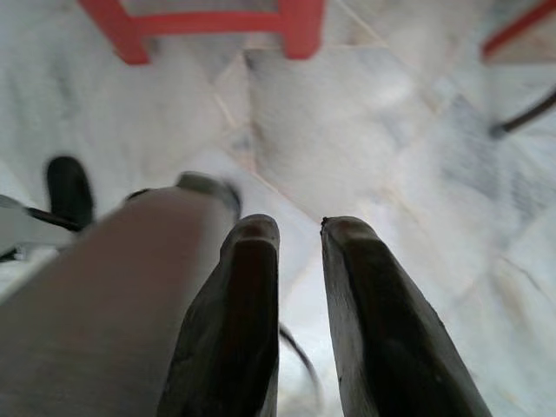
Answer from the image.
Looking through the camera, the surface at (453,132) is about 630mm away.
Taking depth into account, the surface at (311,175) and the surface at (373,253) are 560mm apart.
Comparing the surface at (373,253) with the surface at (255,106), the nearer to the camera is the surface at (373,253).
The distance between the lens and the surface at (507,184) is 646mm.
From the surface at (255,106) to the surface at (282,196) it is 164mm.
